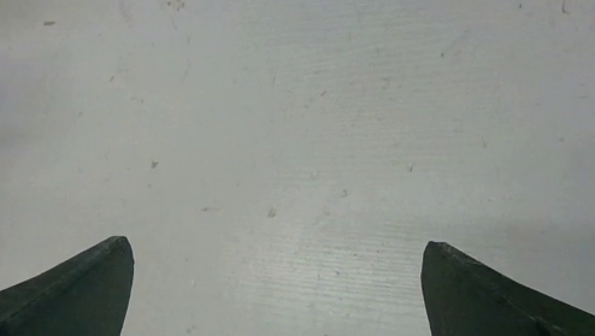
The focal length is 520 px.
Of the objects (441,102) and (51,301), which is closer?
(51,301)

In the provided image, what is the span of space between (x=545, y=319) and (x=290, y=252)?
8.05 inches

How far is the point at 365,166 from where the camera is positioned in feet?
0.946

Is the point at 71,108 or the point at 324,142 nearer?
the point at 324,142

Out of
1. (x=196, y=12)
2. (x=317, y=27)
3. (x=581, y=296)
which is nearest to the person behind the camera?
(x=581, y=296)

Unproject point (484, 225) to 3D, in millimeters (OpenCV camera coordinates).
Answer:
(91, 28, 256)

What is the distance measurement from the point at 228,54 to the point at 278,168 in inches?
3.68

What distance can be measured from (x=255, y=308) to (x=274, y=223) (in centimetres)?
4.8

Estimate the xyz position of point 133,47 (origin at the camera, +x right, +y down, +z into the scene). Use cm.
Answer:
(-12.1, -8.8, 38.4)

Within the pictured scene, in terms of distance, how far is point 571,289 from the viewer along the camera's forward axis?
0.765 ft

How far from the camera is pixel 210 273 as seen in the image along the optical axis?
0.299 meters

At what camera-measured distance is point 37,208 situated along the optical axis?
36.5cm

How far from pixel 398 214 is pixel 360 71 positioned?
0.090m

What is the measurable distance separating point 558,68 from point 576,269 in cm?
10.2

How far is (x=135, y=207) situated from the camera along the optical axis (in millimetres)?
335

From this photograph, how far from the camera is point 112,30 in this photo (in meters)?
0.398

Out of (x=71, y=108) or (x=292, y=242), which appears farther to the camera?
(x=71, y=108)

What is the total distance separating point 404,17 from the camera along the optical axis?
0.311 m

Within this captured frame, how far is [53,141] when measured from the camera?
38.2 centimetres

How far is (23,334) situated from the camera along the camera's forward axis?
0.278ft

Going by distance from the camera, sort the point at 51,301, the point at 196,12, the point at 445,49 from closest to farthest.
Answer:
the point at 51,301 < the point at 445,49 < the point at 196,12

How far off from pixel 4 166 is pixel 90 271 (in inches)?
12.97

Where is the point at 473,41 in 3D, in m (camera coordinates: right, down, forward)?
(0.097, -0.069, 0.291)
